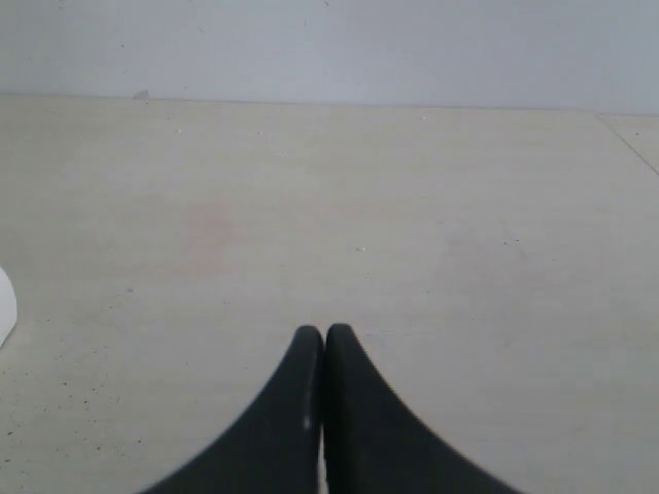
Q1. Please compute the straight-line distance between point (401, 236) and point (22, 68). Use mm. Reply in plain English.
A1. The distance from point (401, 236) to point (22, 68) is 540 millimeters.

Q2. How much farther than point (456, 173) is point (126, 73) from the camera? Use mm. Reply in plain English.
A2. Along the optical axis, point (126, 73) is offset behind point (456, 173) by 112 millimeters.

Q3. How far does the camera sit from point (48, 401)? Use mm. Reply in plain English.
A3. Judging by eye, point (48, 401) is 306 millimeters from the camera.

Q4. Point (401, 236) further away than point (22, 68)?
A4. No

Q5. how far away is point (48, 401) from point (456, 173)
Use mm. Reply in plain English.
A5. The actual distance between point (456, 173) and point (48, 401) is close to 420 millimeters.

Q6. What is the distance between the camera and point (160, 347)? Use mm. Reply in plain English.
A6. The distance between the lens and point (160, 347) is 341 millimeters.

Q7. depth from camera for point (54, 47)
Use mm. Reply in plain English.
A7. In this image, the depth of point (54, 47) is roughly 637 millimeters.

